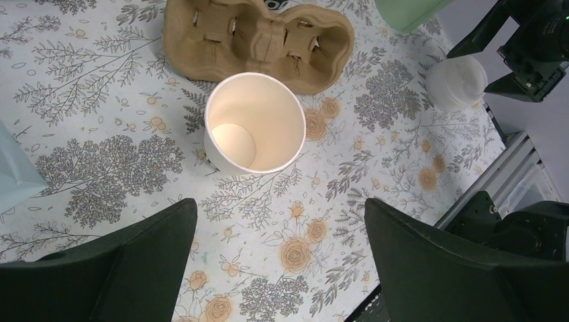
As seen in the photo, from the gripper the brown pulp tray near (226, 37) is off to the left.
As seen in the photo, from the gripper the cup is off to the left.
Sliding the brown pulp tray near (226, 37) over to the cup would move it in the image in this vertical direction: down.
